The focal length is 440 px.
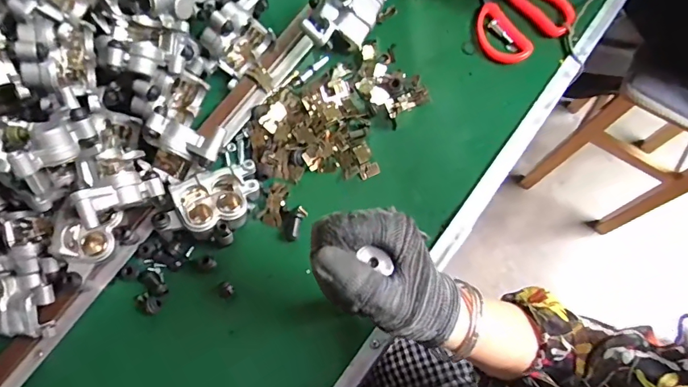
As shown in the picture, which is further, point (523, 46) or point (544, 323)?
point (523, 46)

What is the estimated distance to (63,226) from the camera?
1.303 ft

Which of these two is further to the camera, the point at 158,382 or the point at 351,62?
the point at 351,62

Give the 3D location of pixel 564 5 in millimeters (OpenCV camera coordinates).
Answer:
(256, -219, 537)

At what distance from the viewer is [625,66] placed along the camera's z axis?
2.771 feet

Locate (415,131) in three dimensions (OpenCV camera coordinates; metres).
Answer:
(0.079, -0.070, 0.503)

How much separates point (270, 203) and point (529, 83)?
0.319m

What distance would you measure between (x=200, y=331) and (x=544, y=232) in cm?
102.1

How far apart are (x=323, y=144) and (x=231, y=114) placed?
0.121 meters

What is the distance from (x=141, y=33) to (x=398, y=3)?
0.997 ft

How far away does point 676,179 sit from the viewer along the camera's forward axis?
35.11 inches

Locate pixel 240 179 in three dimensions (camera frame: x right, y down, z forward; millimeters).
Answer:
(-105, -14, 438)

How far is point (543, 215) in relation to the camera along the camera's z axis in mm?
1211

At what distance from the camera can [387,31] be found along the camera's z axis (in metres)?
0.549

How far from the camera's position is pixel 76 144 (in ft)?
1.234

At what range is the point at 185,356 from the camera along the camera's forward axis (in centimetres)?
47.1

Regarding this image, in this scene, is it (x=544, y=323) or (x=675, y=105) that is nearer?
(x=544, y=323)

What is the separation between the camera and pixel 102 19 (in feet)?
1.515

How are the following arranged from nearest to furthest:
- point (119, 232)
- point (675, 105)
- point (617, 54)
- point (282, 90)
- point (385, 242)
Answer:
point (385, 242), point (119, 232), point (282, 90), point (675, 105), point (617, 54)

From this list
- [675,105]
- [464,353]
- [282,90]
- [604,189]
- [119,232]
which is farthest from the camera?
[604,189]

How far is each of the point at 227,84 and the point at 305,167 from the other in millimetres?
149

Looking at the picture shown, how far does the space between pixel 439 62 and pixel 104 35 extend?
0.374m

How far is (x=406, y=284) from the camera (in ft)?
0.870
